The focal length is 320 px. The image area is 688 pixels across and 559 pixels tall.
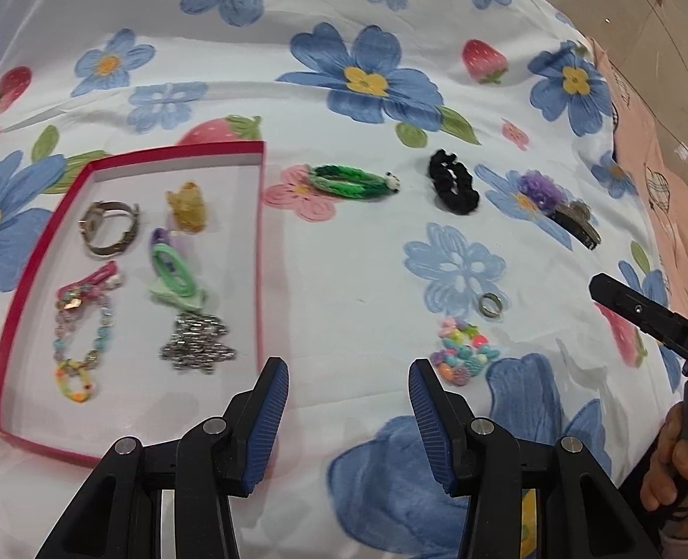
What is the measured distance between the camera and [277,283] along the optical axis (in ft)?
0.738

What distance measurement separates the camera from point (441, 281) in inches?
10.17

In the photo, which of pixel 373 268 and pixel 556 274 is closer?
pixel 373 268

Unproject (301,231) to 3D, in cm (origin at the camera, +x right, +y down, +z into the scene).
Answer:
(-3.5, -4.0, 26.0)

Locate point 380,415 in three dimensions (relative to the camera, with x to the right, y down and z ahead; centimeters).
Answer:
(2.2, 8.2, 17.8)

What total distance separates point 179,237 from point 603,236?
0.657m

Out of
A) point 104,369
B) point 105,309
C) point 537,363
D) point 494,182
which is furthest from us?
point 494,182

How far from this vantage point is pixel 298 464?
15.2 centimetres

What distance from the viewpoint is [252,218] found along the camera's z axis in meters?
0.259

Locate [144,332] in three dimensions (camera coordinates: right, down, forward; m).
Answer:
(-0.136, 0.035, 0.182)

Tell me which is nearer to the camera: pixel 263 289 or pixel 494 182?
pixel 263 289

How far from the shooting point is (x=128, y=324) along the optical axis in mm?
183

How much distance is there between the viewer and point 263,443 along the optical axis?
0.258ft

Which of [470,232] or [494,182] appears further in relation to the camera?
[494,182]

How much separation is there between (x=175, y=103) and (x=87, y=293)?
0.939 feet

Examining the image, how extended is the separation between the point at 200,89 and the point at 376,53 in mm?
310

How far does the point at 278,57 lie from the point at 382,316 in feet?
1.445

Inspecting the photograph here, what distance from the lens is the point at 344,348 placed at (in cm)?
20.3

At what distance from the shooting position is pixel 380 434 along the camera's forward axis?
16.9 cm

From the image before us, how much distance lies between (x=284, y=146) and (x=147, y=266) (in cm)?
19.2

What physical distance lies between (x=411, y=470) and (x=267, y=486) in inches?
3.04

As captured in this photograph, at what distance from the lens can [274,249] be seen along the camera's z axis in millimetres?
243

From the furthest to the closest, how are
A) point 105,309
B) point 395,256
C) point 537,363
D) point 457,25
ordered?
1. point 457,25
2. point 395,256
3. point 537,363
4. point 105,309
